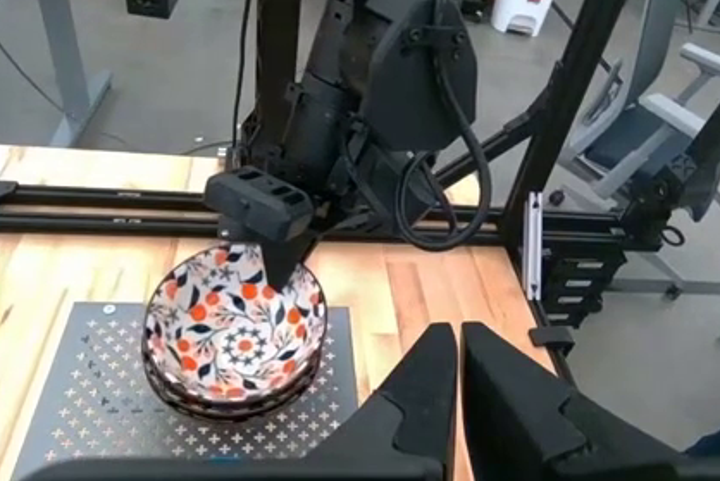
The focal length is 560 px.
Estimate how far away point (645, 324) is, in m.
2.110
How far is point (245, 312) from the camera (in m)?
0.432
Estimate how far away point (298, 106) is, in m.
0.352
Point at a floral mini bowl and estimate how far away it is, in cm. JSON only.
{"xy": [235, 333], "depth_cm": 42.5}
